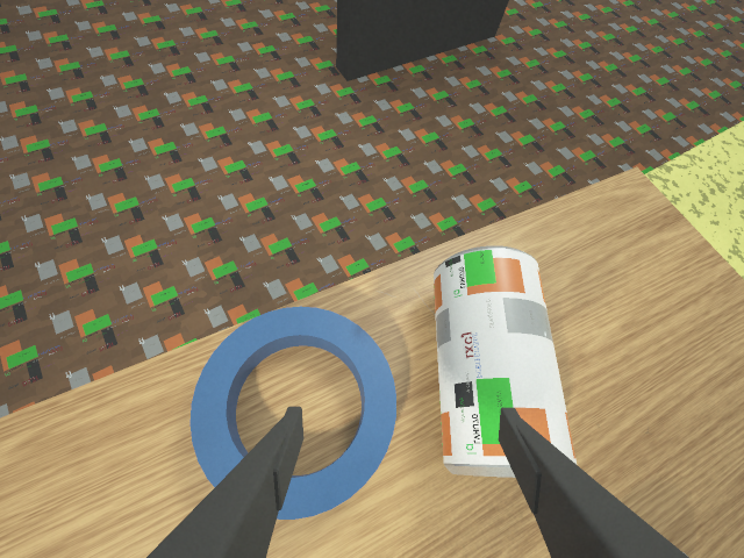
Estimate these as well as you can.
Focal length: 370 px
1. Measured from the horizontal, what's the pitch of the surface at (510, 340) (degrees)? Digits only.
8
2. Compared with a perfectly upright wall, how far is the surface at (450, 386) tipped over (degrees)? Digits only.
17
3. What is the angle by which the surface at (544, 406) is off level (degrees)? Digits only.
15
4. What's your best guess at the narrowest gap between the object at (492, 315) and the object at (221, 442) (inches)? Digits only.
1.0
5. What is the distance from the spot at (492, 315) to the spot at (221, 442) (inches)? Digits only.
6.2
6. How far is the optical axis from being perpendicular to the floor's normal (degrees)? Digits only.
64
